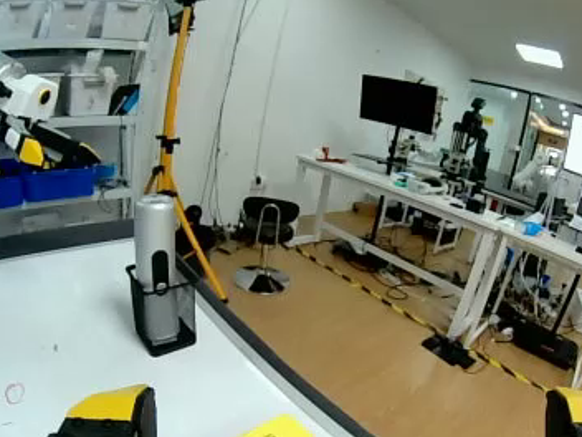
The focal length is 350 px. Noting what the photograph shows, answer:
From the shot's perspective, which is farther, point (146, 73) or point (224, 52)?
point (224, 52)

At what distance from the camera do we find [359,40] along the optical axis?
3.373 metres

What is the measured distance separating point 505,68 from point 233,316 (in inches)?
229.08

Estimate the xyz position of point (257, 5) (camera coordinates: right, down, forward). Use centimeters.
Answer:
(-36.1, -180.6, 258.0)

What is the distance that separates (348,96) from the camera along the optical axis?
3516mm

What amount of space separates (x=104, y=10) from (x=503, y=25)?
393.9cm

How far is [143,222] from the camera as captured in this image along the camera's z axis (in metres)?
0.375

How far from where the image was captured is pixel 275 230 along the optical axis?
6.376 ft

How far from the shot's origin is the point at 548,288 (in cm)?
225.1

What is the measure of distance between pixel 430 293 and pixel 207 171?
6.550 feet

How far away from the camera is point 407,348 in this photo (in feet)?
5.570

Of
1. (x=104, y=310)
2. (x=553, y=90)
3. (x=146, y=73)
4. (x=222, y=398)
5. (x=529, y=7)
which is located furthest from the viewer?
(x=553, y=90)

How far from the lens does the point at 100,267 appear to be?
59.3 cm

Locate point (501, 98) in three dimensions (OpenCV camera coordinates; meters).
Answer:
(3.339, -2.052, 4.701)

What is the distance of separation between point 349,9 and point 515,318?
328.2 centimetres

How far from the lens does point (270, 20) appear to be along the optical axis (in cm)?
270.2

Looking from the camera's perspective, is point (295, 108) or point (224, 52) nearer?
point (224, 52)
